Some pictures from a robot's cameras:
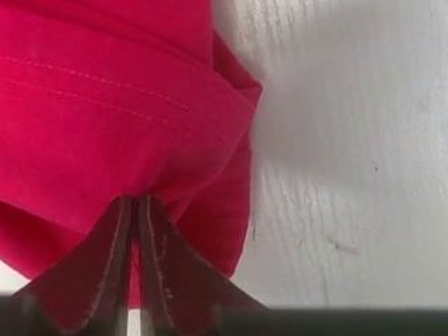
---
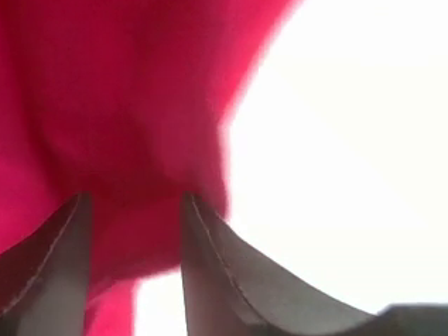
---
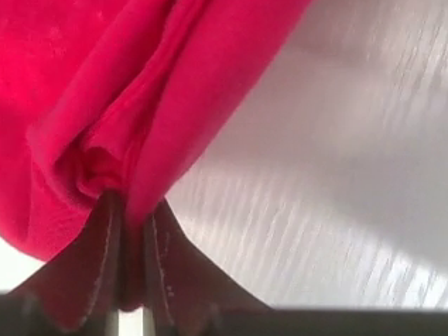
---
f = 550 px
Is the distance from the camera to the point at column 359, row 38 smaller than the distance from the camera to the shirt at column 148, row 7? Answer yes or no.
No.
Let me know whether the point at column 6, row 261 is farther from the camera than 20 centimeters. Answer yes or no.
Yes.
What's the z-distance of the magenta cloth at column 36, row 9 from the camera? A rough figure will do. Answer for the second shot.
About 15 centimeters.
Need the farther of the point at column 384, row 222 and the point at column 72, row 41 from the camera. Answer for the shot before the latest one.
The point at column 384, row 222.
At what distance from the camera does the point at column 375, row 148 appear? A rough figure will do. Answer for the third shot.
About 19 centimeters.
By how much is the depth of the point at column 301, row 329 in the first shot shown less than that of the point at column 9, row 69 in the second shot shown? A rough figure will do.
12 centimeters.
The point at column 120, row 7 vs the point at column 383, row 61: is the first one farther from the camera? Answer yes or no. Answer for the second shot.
No.
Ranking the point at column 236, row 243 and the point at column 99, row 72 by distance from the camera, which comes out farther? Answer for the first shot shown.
The point at column 236, row 243.
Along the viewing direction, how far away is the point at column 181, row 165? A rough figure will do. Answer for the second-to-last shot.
About 17 centimeters.
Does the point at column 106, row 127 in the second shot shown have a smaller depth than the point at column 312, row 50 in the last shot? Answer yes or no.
Yes.
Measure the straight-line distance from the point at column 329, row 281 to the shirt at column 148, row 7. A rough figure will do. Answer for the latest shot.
About 12 centimeters.
